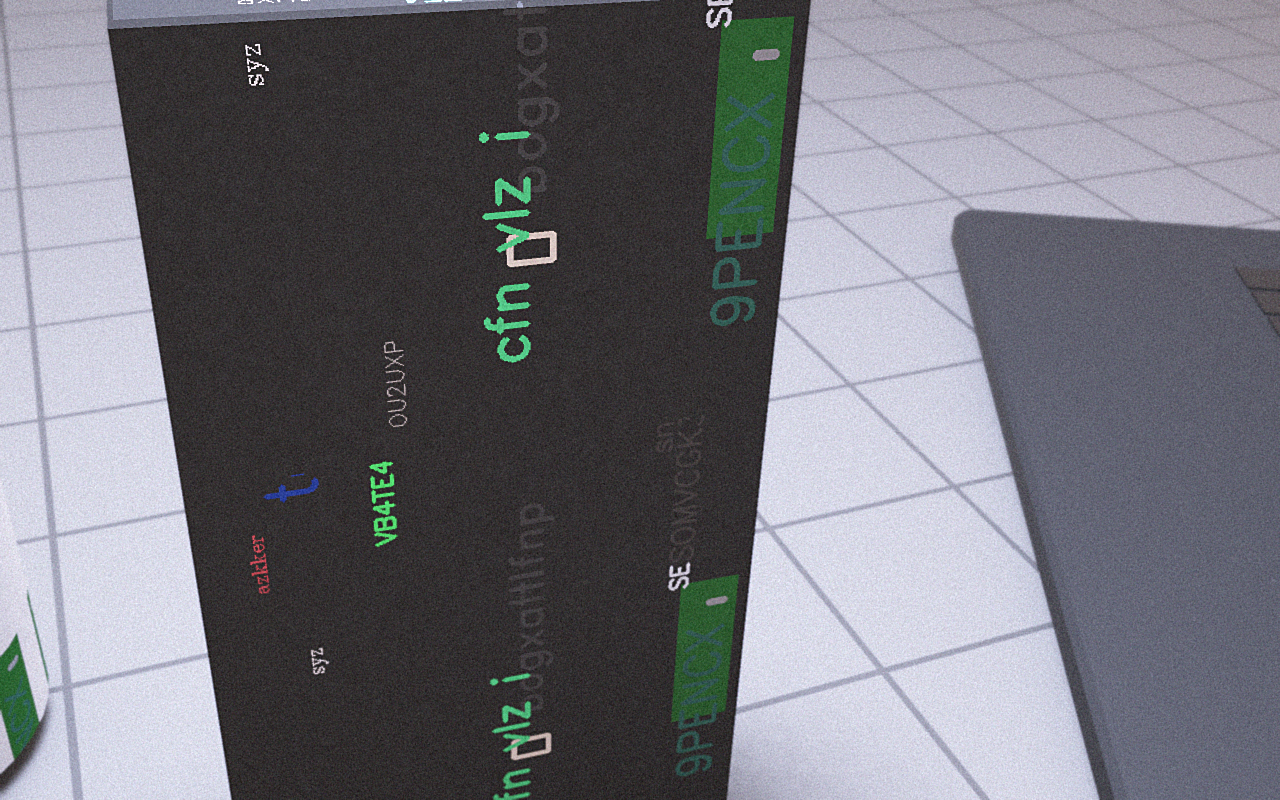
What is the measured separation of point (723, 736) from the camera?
26.2 cm

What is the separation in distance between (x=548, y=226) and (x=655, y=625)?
80mm

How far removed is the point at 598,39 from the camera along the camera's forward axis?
0.602 ft

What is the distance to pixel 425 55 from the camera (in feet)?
0.582

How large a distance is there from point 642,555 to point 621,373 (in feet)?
0.119

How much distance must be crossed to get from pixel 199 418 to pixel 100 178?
0.404m

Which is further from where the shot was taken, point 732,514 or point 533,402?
point 732,514

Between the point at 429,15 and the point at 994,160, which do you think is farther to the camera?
the point at 994,160

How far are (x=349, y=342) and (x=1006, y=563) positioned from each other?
22.6cm

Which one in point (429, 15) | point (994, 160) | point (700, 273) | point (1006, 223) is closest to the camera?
point (429, 15)

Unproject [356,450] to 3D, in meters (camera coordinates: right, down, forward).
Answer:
(-0.042, 0.007, 0.204)

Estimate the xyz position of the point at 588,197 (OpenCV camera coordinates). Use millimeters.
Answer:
(-7, -28, 195)

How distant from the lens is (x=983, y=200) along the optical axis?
0.574 meters

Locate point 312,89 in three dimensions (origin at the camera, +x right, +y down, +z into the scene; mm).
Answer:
(-41, -39, 175)

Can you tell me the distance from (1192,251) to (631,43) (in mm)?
384

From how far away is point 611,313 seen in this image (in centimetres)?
20.6

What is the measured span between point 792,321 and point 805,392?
47 millimetres

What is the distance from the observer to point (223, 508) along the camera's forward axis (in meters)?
0.202

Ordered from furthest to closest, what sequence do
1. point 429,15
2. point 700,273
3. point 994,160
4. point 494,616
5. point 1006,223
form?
point 994,160 > point 1006,223 > point 494,616 > point 700,273 > point 429,15

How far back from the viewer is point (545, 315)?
7.98 inches

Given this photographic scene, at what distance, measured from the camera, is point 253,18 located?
0.169m

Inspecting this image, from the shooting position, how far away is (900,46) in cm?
74.9
